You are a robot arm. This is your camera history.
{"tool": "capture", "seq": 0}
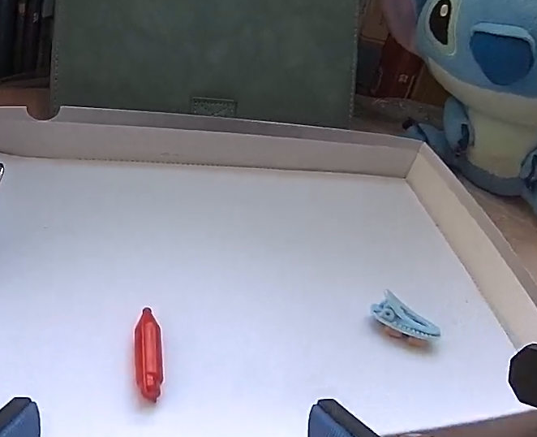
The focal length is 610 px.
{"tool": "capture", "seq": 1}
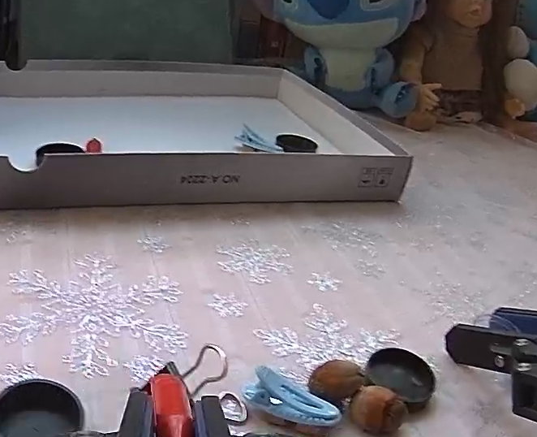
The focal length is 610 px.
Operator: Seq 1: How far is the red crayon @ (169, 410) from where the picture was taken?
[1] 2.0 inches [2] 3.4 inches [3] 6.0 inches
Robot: [3]
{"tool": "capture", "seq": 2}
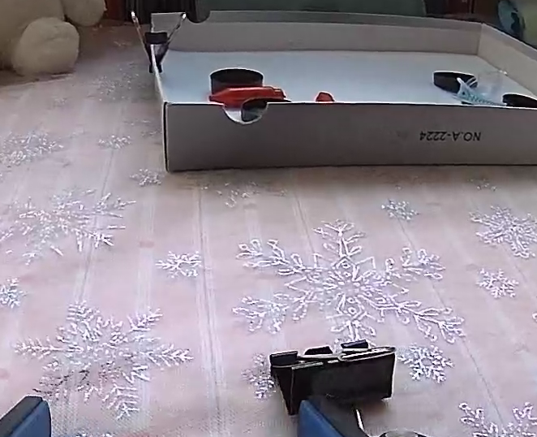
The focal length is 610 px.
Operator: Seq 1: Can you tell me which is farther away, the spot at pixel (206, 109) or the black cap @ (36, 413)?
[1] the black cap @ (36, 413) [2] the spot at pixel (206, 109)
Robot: [2]
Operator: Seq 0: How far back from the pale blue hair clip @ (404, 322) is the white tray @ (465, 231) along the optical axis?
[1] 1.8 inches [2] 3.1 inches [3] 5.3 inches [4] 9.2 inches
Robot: [2]
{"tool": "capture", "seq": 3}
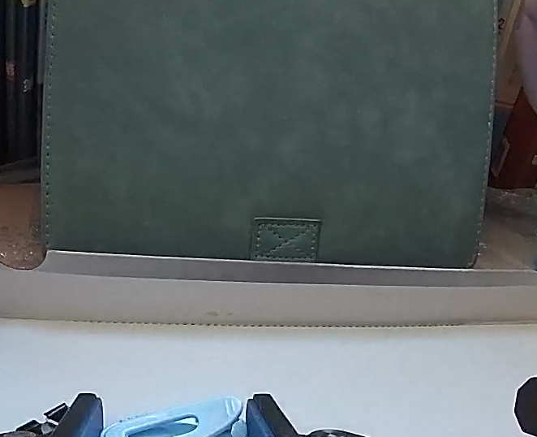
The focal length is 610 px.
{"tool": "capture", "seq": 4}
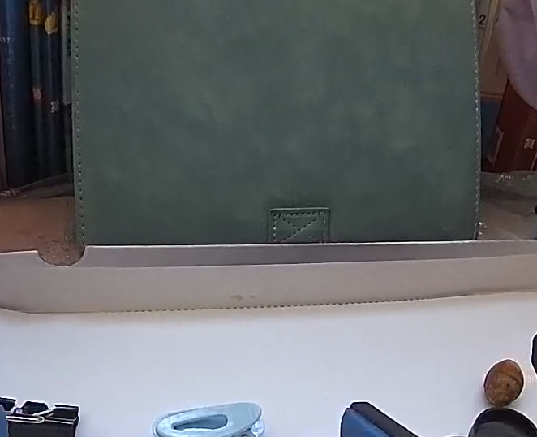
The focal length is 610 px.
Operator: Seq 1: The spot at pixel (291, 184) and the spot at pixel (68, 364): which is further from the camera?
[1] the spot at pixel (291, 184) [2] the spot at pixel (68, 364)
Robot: [1]
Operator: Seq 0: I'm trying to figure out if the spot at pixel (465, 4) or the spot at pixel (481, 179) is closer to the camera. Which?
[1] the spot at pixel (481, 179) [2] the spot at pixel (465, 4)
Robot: [2]
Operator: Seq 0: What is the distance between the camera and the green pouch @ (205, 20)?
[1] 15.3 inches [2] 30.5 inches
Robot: [1]
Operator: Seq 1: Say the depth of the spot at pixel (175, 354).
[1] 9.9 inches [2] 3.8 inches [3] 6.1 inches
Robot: [1]
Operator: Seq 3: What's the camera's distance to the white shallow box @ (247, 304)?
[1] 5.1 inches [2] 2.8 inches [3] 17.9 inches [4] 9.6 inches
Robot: [4]
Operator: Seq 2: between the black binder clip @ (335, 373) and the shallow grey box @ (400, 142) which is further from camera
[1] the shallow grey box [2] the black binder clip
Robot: [1]
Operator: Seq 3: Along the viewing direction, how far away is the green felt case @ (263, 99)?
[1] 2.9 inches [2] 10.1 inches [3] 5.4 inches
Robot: [2]
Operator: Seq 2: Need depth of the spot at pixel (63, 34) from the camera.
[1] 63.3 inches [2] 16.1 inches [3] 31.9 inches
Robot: [2]
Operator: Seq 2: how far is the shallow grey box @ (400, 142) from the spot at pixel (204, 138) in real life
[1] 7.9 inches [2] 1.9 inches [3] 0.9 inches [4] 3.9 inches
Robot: [4]
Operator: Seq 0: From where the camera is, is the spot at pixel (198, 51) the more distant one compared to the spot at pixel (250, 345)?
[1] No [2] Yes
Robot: [2]
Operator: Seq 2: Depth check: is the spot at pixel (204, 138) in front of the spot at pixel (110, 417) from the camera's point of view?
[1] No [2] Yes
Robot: [1]
